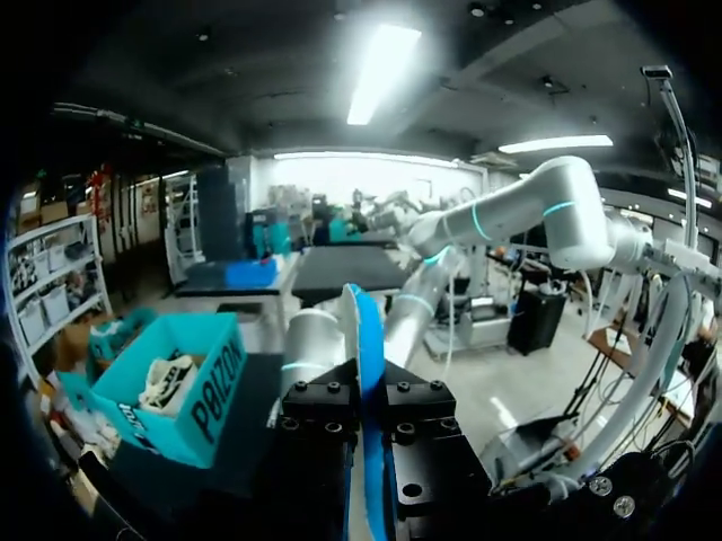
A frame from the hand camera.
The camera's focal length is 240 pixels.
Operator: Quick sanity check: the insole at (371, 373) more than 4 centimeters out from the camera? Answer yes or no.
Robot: yes
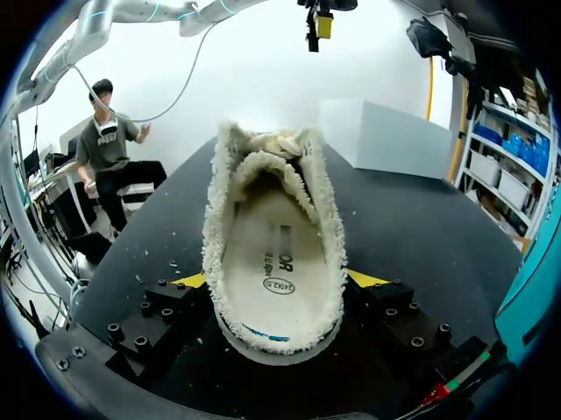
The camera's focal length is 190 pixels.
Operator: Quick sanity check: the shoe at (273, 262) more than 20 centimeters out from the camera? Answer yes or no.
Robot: no
